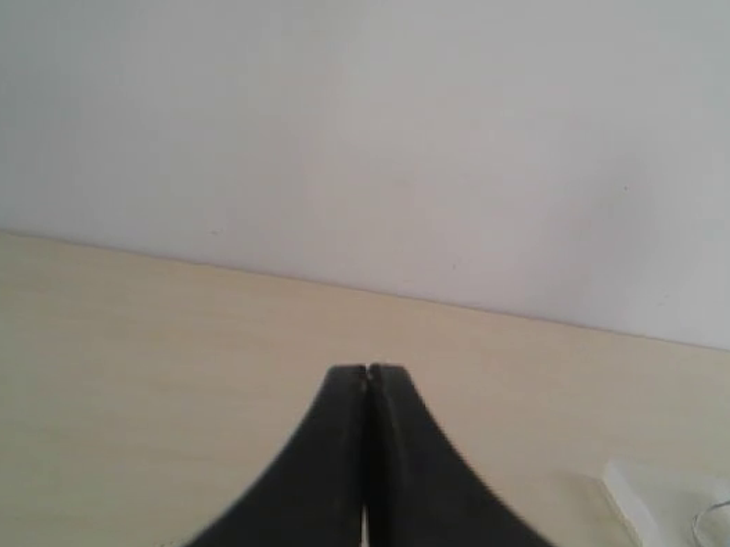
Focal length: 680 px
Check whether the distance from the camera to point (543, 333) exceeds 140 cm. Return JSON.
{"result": false}

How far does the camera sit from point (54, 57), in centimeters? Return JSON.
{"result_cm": 58.0}

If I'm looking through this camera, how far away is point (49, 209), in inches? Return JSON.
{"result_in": 25.2}

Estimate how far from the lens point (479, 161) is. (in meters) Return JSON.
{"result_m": 0.655}

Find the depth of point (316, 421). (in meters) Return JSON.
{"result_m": 0.094}

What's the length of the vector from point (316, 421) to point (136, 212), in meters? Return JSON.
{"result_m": 0.600}

